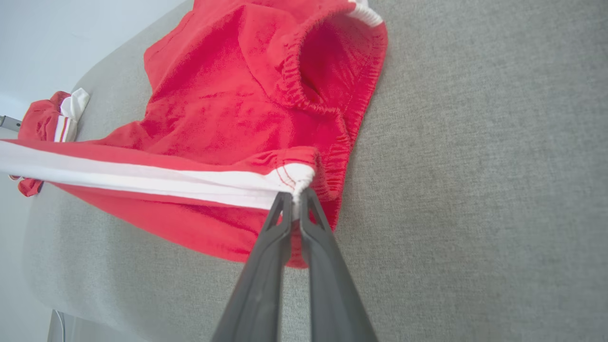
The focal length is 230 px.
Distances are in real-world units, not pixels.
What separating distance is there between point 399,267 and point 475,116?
95 mm

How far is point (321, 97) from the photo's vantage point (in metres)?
0.167

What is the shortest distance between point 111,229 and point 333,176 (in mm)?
272

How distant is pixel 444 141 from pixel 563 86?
0.063m

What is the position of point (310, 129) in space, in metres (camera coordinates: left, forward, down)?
(-0.004, 0.167, -0.043)

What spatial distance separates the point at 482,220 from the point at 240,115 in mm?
179

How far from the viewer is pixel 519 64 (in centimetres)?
12.3

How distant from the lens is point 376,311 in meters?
0.135

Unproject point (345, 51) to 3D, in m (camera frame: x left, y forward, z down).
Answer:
(-0.028, 0.160, -0.096)

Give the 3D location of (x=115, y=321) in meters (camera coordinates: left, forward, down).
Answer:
(0.208, 0.244, 0.146)

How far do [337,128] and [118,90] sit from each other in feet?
1.191

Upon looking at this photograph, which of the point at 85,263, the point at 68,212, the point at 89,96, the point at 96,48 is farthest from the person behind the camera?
the point at 96,48

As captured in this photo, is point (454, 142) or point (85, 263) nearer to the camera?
point (454, 142)

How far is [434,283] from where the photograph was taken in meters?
0.125

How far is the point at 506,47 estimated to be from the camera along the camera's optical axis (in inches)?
5.00

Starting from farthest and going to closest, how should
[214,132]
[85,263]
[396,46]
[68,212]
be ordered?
[68,212] > [85,263] > [214,132] > [396,46]

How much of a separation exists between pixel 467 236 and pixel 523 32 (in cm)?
12.1

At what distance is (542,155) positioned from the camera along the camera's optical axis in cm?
11.2

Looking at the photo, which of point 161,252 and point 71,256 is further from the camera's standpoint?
point 71,256

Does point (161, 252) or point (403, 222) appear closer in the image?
point (403, 222)

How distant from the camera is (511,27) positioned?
0.420 feet

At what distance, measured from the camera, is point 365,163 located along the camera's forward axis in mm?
149

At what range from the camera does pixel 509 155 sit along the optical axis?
0.388ft
